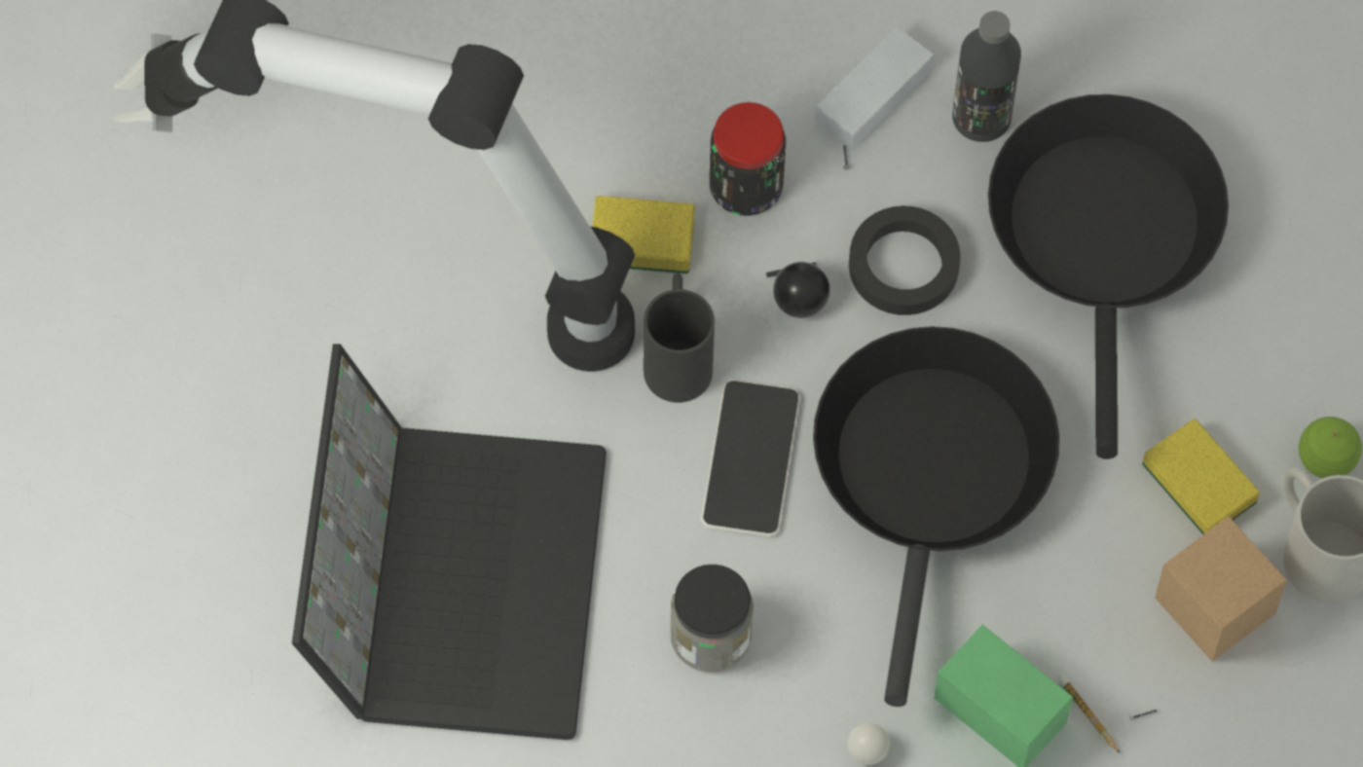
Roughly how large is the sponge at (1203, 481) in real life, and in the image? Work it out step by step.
True size ≈ 10.4 cm
Edge pixels: (1166, 438), (1235, 517)
Apparent size = sqrt((1235 - 1166)^2 + (517 - 438)^2) = 105 px
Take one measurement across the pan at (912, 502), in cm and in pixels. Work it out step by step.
True size ≈ 19.0 cm
Edge pixels: (813, 437), (976, 545)
Apparent size = sqrt((976 - 813)^2 + (545 - 437)^2) = 196 px
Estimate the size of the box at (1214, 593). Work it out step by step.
True size ≈ 10.9 cm
Edge pixels: (1179, 625), (1261, 551)
Apparent size = sqrt((1261 - 1179)^2 + (625 - 551)^2) = 110 px
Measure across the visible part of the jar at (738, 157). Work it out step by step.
True size ≈ 7.3 cm
Edge pixels: (710, 156), (784, 161)
Apparent size = sqrt((784 - 710)^2 + (161 - 156)^2) = 74 px
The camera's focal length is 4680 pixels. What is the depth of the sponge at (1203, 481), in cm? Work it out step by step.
Distance = focal length * true size / apparent size = 4680 * 10.4 / 105 = 463.5 cm
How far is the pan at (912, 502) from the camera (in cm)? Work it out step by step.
Distance = focal length * true size / apparent size = 4680 * 19.0 / 196 = 453.7 cm
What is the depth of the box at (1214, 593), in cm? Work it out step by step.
Distance = focal length * true size / apparent size = 4680 * 10.9 / 110 = 463.7 cm
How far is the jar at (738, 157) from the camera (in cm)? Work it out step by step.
Distance = focal length * true size / apparent size = 4680 * 7.3 / 74 = 461.7 cm
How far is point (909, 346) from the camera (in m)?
4.600
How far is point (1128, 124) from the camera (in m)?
4.717
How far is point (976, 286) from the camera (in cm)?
466.1
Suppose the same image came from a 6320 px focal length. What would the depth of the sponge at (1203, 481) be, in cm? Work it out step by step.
Distance = focal length * true size / apparent size = 6320 * 10.4 / 105 = 626.0 cm
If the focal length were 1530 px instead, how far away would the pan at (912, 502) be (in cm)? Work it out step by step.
Distance = focal length * true size / apparent size = 1530 * 19.0 / 196 = 148.3 cm
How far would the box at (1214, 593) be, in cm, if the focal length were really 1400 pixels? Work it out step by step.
Distance = focal length * true size / apparent size = 1400 * 10.9 / 110 = 138.7 cm
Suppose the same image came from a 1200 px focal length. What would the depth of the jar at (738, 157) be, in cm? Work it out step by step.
Distance = focal length * true size / apparent size = 1200 * 7.3 / 74 = 118.4 cm
